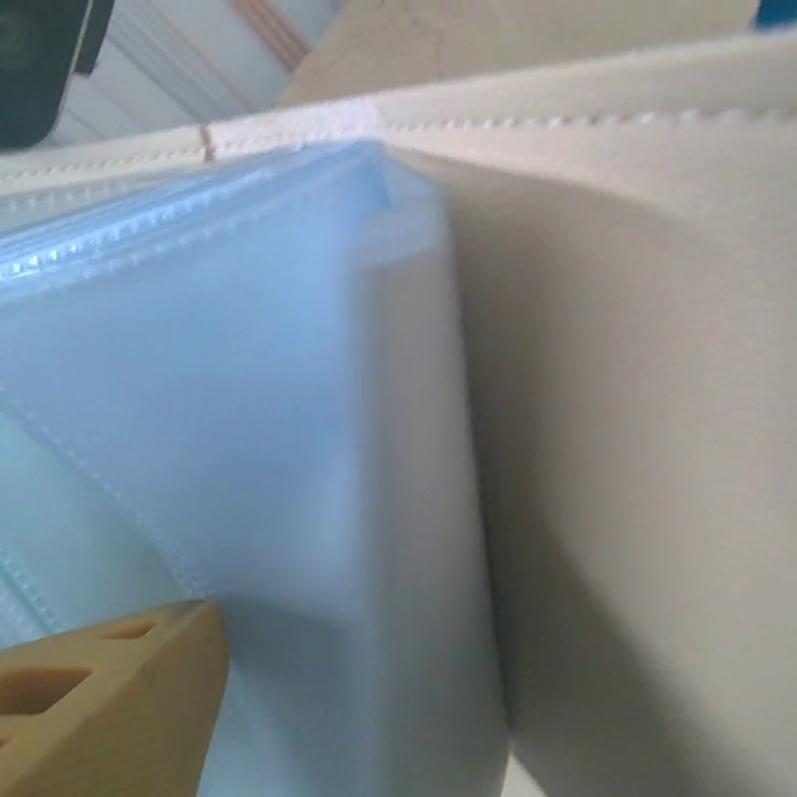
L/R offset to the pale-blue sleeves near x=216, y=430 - left: 3.1 centimetres
